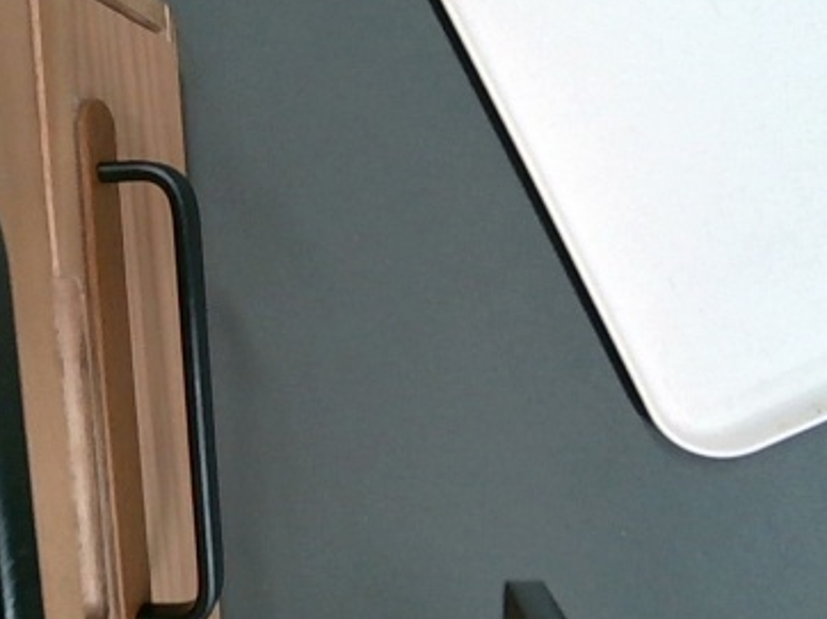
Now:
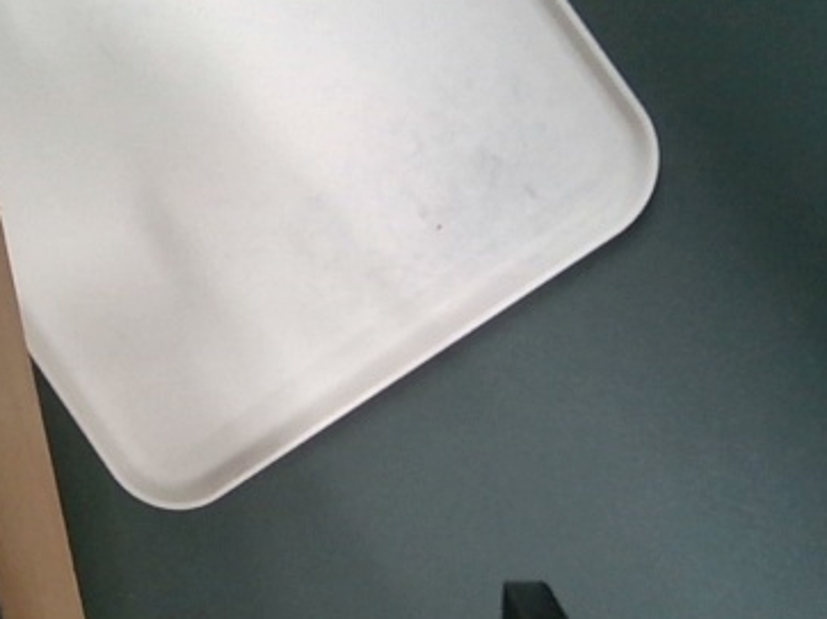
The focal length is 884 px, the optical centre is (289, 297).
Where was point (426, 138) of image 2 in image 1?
out of view
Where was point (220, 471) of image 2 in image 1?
[749, 426]
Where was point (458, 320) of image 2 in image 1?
out of view
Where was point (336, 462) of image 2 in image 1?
out of view
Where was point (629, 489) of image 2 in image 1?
out of view
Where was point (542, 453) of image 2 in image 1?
out of view
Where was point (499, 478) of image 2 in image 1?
out of view
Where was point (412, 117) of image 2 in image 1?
out of view
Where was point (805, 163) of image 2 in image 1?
out of view
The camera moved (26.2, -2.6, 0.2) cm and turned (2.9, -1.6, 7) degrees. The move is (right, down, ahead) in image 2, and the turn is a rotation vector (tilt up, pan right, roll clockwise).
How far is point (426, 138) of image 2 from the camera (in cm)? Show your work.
Match in image 1: out of view, so can't triangulate
Estimated depth ≈ 36.7 cm
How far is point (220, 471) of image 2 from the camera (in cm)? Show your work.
Match in image 1: (749, 426)
Lens distortion: small
Corrected for the turn = (749, 426) rotated by (-2.9, 1.6, -7) degrees = (800, 414)
Parallax in x = 800 − 220 = 580 px
Pixels from centre = 800 − 289 = 511 px
Depth = (focal length × move right − pixels from centre × move ahead) ÷ parallax = (884 × 26.2 − 511 × 0.2) ÷ 580 = (23160.8 − 102.2) ÷ 580 = 23058.6 ÷ 580 = 39.8 cm
